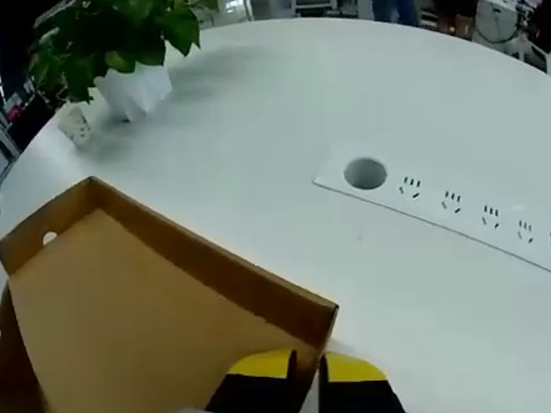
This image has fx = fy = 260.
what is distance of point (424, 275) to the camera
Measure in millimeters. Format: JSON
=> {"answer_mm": 175}
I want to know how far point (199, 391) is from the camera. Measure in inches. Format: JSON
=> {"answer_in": 5.1}
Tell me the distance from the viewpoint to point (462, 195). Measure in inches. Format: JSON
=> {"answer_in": 8.1}
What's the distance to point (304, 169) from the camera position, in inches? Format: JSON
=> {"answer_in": 10.5}
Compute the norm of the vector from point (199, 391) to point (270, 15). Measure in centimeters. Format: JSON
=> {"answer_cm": 457.4}
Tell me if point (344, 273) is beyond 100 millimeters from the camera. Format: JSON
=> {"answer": true}
